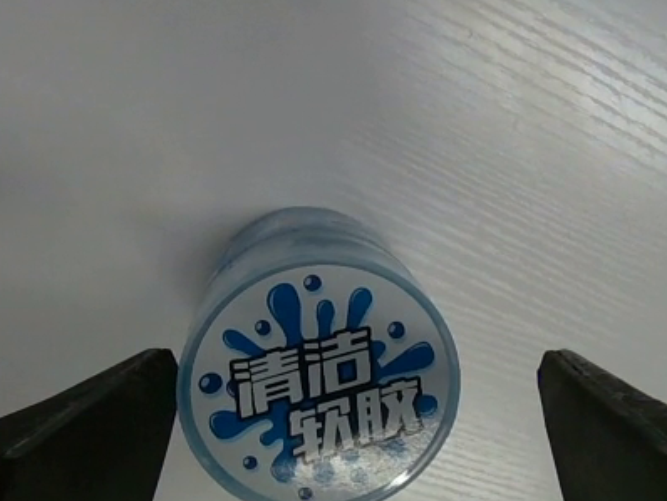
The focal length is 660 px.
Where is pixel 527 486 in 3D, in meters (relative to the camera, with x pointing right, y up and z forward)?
(0.072, -0.088, 0.234)

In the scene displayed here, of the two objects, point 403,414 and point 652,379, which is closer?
point 403,414

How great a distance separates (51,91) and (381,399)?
0.130 meters

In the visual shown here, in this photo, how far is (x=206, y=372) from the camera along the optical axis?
14.2cm

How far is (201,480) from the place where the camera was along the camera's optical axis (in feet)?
0.730

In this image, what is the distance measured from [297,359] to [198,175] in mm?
83

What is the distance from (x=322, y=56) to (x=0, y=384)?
5.62 inches

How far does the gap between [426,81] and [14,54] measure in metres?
0.119

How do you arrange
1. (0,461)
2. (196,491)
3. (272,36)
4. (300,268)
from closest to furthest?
(0,461), (300,268), (272,36), (196,491)

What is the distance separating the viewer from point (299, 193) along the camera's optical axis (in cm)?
20.7

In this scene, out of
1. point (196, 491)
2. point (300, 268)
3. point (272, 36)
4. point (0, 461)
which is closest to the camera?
point (0, 461)

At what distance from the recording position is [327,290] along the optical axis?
0.141 meters

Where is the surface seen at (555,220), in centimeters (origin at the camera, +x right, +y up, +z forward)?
(7.5, 1.0, 21.6)

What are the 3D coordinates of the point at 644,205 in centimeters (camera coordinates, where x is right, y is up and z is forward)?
(10.6, 1.6, 21.8)

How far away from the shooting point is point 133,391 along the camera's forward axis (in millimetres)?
127

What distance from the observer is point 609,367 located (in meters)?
0.228

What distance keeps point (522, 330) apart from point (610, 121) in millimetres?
76

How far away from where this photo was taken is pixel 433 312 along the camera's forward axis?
0.474ft

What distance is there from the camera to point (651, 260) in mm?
222

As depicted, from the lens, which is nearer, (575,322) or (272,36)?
(272,36)

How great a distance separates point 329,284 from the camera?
0.141 m

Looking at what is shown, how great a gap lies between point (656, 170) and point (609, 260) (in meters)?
0.034

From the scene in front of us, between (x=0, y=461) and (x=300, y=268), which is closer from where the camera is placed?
(x=0, y=461)
